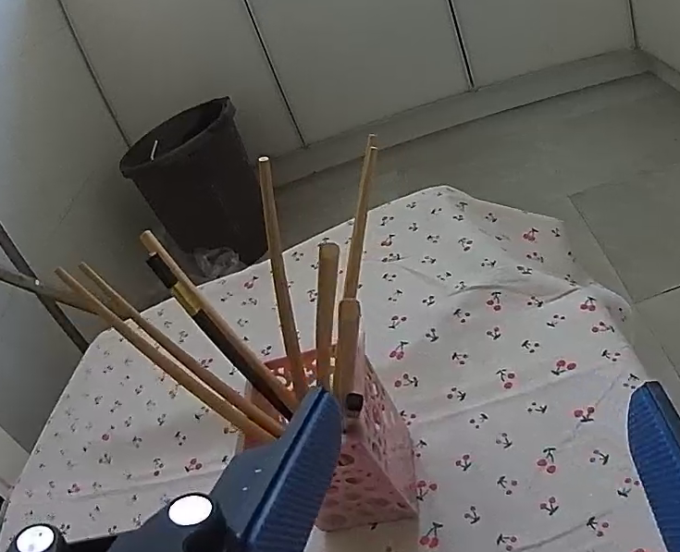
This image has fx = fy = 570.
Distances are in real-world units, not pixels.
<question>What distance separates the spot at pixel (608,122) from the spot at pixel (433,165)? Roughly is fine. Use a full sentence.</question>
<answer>Measured in 3D, the distance from the spot at pixel (608,122) to the spot at pixel (433,165) is 15 inches.</answer>
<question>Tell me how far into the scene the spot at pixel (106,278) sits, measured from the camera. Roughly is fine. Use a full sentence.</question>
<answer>The spot at pixel (106,278) has a depth from the camera of 42 inches.</answer>
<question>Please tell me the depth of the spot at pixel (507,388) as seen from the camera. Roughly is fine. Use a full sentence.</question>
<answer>By my estimate, the spot at pixel (507,388) is 15 inches from the camera.</answer>
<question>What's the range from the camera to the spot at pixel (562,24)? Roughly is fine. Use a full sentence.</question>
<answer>The estimated depth of the spot at pixel (562,24) from the camera is 43 inches.</answer>
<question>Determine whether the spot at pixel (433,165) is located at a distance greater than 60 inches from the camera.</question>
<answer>nope</answer>
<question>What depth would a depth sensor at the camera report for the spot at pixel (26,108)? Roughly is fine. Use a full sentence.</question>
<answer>In camera coordinates, the spot at pixel (26,108) has a depth of 37 inches.</answer>
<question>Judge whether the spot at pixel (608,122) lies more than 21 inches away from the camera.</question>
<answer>yep</answer>
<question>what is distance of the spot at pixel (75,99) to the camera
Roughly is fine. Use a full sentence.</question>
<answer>In this image, the depth of the spot at pixel (75,99) is roughly 43 inches.</answer>
